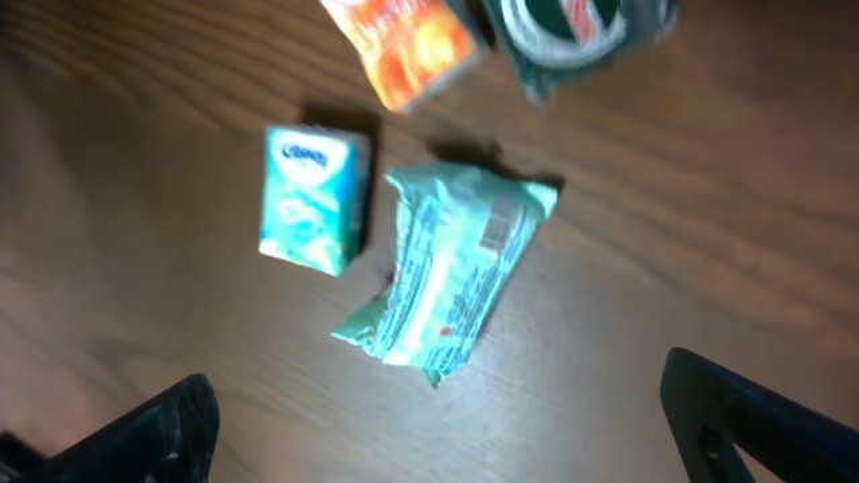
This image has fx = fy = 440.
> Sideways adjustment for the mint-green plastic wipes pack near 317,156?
left 5.6 cm
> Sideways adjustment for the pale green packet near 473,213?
right 2.1 cm
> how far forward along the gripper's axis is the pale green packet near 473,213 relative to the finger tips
11.6 cm
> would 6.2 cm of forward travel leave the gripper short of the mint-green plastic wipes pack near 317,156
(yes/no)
yes
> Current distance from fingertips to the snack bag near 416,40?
15.4 cm
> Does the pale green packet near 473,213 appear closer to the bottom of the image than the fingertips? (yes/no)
no
